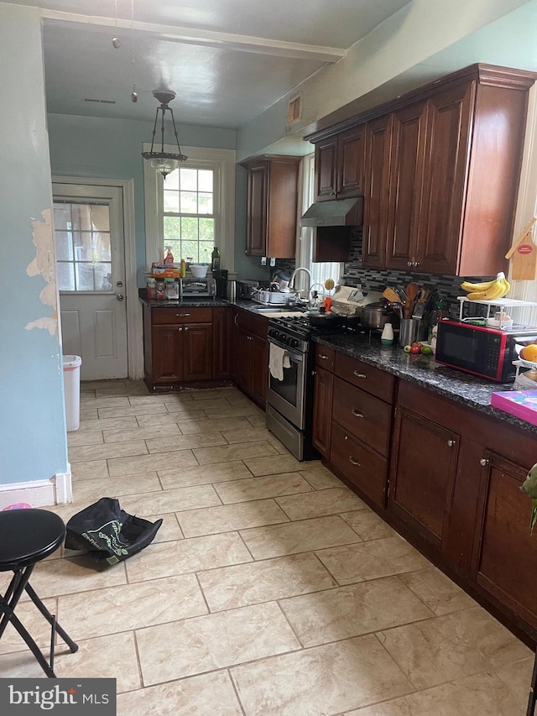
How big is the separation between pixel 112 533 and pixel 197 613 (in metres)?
0.65

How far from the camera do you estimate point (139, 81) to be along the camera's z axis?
3.94m

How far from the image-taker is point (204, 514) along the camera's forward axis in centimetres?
293

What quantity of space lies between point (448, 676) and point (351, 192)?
288 cm

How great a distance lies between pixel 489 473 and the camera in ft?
6.77

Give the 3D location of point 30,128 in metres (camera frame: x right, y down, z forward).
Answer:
(-1.18, -1.14, 2.64)

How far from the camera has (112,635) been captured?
79.2 inches

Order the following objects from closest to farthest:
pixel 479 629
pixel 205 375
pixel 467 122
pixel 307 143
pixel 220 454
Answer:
pixel 479 629 < pixel 467 122 < pixel 220 454 < pixel 307 143 < pixel 205 375

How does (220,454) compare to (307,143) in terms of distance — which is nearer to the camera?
(220,454)

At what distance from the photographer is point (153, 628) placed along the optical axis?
6.75 ft

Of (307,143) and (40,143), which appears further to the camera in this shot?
(307,143)

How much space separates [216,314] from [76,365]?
5.10 feet

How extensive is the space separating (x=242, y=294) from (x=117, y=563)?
11.1 feet

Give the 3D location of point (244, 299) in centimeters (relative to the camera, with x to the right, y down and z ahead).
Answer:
(-24, -59, 536)

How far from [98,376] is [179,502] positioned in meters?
2.95

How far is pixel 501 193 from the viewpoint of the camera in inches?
106

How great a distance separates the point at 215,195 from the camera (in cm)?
570

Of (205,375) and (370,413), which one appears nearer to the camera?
(370,413)

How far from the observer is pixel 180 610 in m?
2.16

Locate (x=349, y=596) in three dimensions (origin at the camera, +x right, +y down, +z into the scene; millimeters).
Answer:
(346, 1019, 2277)

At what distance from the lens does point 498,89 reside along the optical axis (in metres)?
2.56

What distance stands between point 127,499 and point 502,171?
2.67m

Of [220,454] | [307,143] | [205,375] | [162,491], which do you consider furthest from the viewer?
[205,375]
